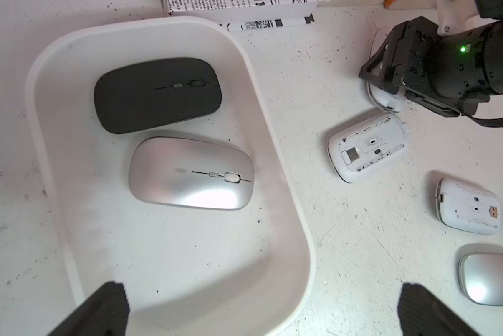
What is the longest measurement of the black mouse located at (152, 94)? A rough figure will do. Don't use digits.
One hundred eleven millimetres.
For my lab report, what is the width of the black mouse located at (152, 94)? A rough figure will do. Don't use digits.
Fifty-seven millimetres.
Measure longest side of the silver mouse located at (183, 172). A rough figure will do. Don't use digits.
One hundred nine millimetres.
